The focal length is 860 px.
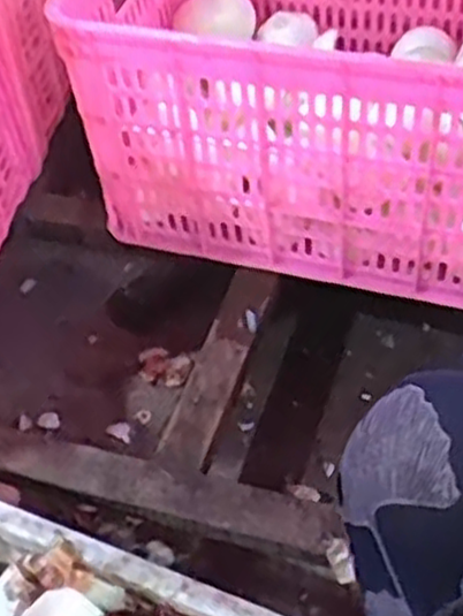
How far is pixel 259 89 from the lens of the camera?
0.800m

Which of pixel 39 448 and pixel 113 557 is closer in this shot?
pixel 113 557

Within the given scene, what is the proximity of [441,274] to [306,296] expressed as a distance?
0.543 feet

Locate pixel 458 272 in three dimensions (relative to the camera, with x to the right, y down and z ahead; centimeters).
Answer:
(24.4, -3.8, 92.0)

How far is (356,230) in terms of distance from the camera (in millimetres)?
914

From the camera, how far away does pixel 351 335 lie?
1065 mm

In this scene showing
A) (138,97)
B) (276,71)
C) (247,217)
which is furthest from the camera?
(247,217)

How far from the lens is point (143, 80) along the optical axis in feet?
2.723

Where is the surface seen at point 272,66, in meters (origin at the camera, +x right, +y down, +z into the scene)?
(0.036, -0.212, 0.765)

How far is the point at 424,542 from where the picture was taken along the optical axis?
0.409 metres

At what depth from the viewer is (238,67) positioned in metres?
0.783

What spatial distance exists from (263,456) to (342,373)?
14.0 centimetres

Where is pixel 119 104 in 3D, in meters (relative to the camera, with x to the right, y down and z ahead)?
(-0.111, -0.201, 0.863)

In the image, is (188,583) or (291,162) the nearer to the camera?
(188,583)

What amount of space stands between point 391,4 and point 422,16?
43mm

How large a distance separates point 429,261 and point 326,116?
21.3 cm

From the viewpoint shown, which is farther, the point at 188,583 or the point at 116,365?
the point at 116,365

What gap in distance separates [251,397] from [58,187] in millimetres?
426

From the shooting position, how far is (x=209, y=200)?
0.939 meters

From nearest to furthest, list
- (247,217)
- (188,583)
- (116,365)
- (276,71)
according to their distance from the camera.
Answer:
(188,583)
(276,71)
(247,217)
(116,365)

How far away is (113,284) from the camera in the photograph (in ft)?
3.866

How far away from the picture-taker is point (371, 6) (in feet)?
3.580

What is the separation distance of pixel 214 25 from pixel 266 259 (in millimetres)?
306
